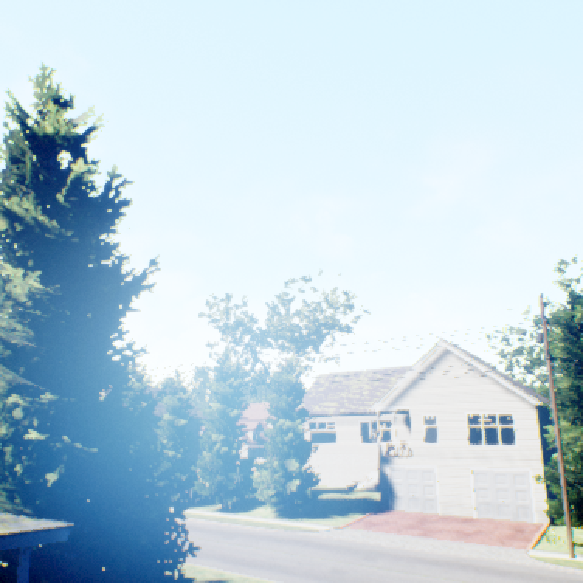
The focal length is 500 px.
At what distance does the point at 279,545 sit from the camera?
2331cm

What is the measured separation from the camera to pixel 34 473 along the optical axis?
40.2 ft

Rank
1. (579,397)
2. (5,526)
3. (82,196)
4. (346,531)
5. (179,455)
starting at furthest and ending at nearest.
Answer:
1. (179,455)
2. (346,531)
3. (579,397)
4. (82,196)
5. (5,526)

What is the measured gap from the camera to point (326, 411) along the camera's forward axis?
43.4 metres

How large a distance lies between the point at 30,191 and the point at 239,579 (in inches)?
575

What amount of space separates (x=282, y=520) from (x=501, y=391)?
52.4ft

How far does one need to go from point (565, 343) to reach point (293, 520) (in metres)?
18.9

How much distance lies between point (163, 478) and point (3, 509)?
4435 mm

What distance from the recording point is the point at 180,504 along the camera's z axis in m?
36.4

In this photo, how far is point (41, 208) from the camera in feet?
39.2

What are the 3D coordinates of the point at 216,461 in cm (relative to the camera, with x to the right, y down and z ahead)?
(-565, 1272, 3550)

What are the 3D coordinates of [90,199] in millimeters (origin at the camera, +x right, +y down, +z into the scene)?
(-5714, -2538, 13912)

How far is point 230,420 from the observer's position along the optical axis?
36627 mm

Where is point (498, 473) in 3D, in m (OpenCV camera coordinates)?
(12.55, 11.30, 30.45)

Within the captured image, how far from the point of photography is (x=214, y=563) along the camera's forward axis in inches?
766

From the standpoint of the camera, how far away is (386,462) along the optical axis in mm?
34268

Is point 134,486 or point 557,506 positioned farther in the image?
point 557,506

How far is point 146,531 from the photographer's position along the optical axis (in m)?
12.0

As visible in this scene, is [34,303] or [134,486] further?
[134,486]

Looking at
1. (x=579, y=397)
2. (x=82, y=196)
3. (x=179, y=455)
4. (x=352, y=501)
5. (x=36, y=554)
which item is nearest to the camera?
(x=36, y=554)

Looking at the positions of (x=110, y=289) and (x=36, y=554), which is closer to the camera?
(x=36, y=554)

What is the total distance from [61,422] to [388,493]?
2624 cm

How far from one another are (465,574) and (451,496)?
13.5m
